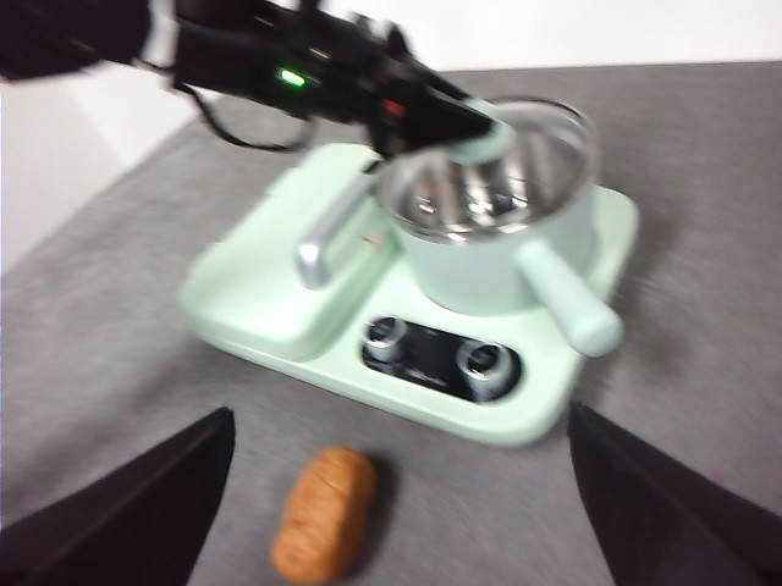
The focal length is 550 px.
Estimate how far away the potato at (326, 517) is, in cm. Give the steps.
Real size ≈ 5.8 cm
Endpoints: (286, 504), (366, 530)
Size in the image = √((366 - 286)² + (530 - 504)²) = 84 px
Distance = focal length · real size / size in the image = 550 · 5.8 / 84 = 38.0 cm
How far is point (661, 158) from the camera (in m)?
0.57
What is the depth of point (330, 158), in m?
0.60
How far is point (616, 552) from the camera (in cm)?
10.1
